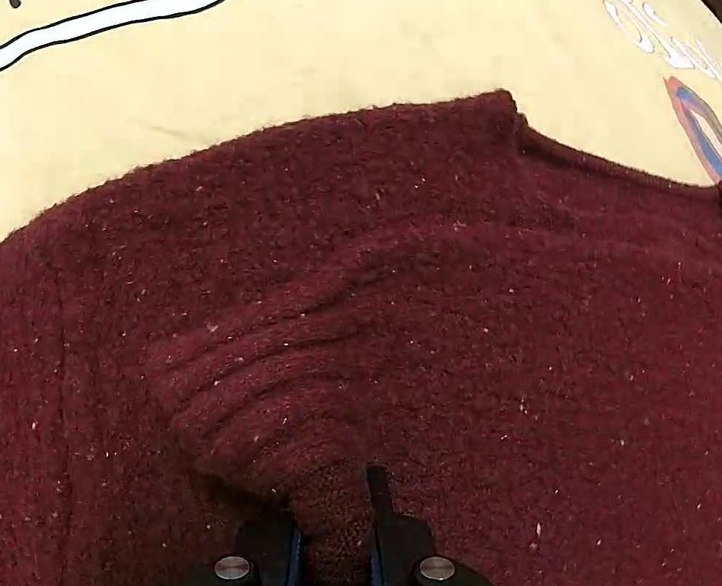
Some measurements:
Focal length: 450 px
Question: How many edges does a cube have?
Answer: A cube has twelve edges.

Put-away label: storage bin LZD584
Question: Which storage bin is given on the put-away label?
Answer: LZD584

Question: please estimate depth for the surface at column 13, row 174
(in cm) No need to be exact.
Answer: 15 cm

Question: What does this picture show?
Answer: A black gripper is pinching a fold of a dark red knitted garment that lies on a pale yellow printed surface.

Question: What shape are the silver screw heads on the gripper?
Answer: Round

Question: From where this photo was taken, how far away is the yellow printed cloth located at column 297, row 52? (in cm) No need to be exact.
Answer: 19 cm

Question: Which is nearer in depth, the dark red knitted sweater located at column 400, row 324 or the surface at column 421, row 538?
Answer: the surface at column 421, row 538

